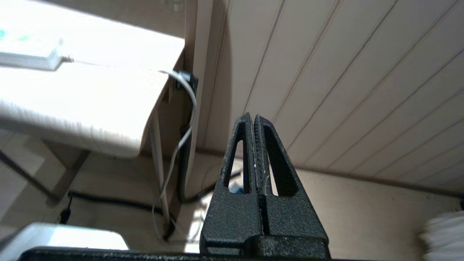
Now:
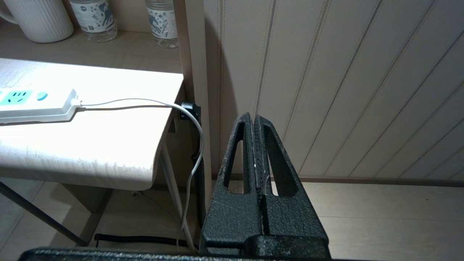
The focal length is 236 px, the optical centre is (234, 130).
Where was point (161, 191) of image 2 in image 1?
[143, 157]
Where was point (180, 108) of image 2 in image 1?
[178, 78]
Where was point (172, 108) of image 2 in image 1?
[169, 76]
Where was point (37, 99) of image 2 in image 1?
[19, 42]
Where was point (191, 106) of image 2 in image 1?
[189, 77]
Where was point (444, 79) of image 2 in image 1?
[438, 90]
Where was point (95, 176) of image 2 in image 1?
[79, 136]
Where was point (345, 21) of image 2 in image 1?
[359, 14]
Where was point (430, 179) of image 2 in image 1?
[400, 181]
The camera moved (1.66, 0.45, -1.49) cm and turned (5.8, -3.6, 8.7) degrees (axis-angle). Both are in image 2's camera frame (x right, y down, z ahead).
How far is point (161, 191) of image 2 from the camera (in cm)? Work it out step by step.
In image 1: (143, 157)
Lens distortion: small
With the camera's turn undone = (143, 157) rotated by (-5.8, 3.6, -8.7) degrees = (165, 193)
Parallax in x = 165 − 161 = 4 px, too small to triangulate
Depth ≈ 108.0 cm
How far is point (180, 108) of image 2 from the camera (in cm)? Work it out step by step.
In image 1: (178, 78)
Lens distortion: small
With the camera's turn undone = (178, 78) rotated by (-5.8, 3.6, -8.7) degrees = (189, 111)
Parallax in x = 189 − 180 = 9 px, too small to triangulate
Depth ≈ 37.7 cm
